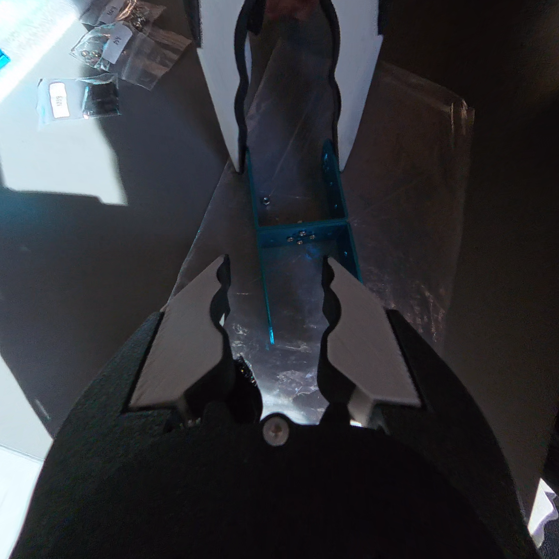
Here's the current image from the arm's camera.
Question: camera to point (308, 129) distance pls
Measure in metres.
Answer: 0.181 metres

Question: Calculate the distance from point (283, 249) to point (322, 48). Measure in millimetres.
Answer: 183 millimetres

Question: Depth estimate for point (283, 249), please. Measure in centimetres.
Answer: 16.0 centimetres

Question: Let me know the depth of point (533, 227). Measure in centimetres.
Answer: 17.3 centimetres

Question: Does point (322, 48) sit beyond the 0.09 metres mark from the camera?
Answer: Yes

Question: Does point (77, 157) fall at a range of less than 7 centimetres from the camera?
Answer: No

